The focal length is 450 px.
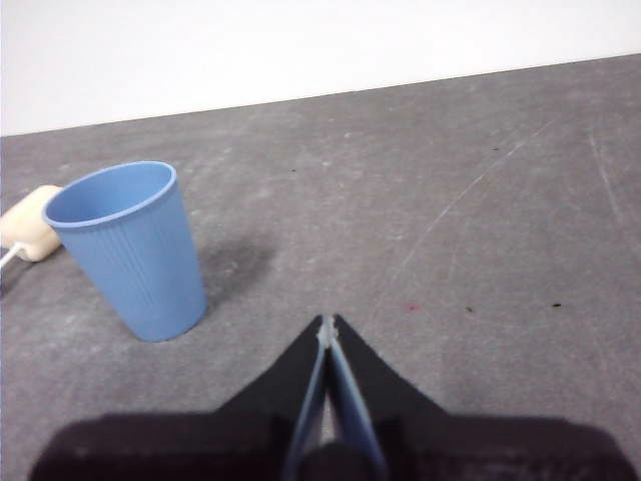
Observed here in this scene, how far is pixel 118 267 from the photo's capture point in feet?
0.883

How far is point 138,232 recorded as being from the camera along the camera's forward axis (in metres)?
0.263

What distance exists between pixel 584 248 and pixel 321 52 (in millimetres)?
511

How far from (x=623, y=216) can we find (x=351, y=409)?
33.3 cm

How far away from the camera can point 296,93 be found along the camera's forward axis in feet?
2.414

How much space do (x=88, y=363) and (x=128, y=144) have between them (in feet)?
1.527

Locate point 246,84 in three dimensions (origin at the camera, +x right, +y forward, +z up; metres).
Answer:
(-0.133, 0.736, 0.251)

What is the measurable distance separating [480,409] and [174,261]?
0.198 m

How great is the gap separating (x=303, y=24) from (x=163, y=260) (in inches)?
20.32

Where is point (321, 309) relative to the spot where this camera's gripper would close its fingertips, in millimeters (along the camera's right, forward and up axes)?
(-5, 182, -23)

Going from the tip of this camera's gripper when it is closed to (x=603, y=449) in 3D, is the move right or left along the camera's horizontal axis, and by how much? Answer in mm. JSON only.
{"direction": "right", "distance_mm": 33}

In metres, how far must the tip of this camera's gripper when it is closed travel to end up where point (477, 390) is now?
0.145

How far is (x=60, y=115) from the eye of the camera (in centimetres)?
80.6

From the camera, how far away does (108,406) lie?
0.276 meters

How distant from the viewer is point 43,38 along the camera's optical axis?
28.58 inches

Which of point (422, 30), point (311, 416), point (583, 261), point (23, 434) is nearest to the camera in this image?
point (311, 416)

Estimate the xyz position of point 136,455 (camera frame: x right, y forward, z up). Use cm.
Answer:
(-2.2, 5.2, -2.5)

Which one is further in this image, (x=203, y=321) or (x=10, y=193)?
(x=10, y=193)

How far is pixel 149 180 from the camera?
1.023 ft

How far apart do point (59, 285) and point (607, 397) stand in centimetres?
41.3

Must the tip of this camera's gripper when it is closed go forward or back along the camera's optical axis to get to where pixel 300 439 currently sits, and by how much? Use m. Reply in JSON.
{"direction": "back", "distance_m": 0.050}

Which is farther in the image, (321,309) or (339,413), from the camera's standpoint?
(321,309)

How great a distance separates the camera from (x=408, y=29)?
0.660 meters

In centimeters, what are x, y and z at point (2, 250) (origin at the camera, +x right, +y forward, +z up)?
(-33.8, 46.9, -1.1)

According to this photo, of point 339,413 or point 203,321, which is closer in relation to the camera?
point 339,413

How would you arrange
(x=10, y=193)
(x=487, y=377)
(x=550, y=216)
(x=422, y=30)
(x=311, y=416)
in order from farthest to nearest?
1. (x=422, y=30)
2. (x=10, y=193)
3. (x=550, y=216)
4. (x=487, y=377)
5. (x=311, y=416)

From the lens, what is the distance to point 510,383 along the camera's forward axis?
24.2cm
